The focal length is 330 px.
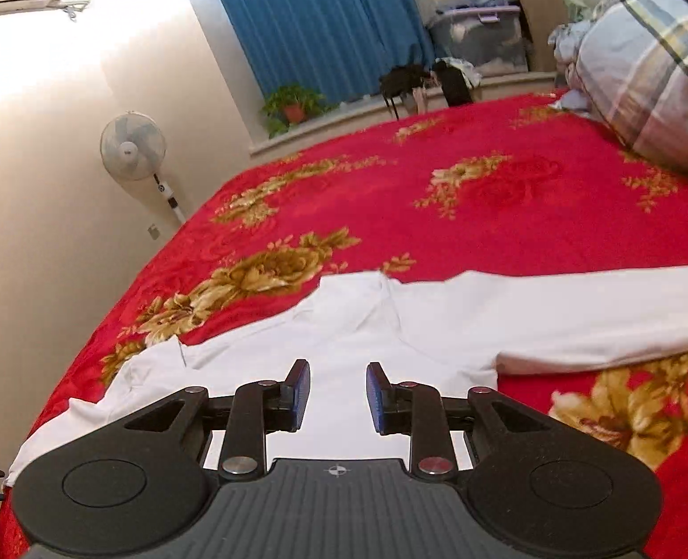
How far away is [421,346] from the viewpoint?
29.2 centimetres

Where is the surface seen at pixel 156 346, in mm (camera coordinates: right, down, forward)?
(-272, 96, 420)

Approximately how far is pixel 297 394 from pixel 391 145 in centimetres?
102.1

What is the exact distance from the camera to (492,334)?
276 mm

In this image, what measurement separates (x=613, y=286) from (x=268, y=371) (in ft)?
1.25

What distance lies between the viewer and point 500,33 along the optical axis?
1376mm

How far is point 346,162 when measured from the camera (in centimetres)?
97.1

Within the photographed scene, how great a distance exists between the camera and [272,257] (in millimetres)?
583

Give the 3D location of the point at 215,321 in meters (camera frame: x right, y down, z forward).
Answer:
(-0.196, 0.062, 0.476)

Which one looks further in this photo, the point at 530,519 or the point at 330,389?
the point at 330,389

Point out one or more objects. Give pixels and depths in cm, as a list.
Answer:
- red bedspread [496, 201]: 49.6 cm
- standing fan [135, 148]: 149.7 cm

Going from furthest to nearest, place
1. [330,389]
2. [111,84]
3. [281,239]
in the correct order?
[111,84] > [281,239] > [330,389]

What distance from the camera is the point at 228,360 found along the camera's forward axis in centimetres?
38.1

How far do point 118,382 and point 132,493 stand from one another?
17.92 inches

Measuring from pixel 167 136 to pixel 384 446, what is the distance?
86.55 inches

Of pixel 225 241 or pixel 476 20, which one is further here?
pixel 476 20

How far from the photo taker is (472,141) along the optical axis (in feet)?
2.64

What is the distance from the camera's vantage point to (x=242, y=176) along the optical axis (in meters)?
1.40
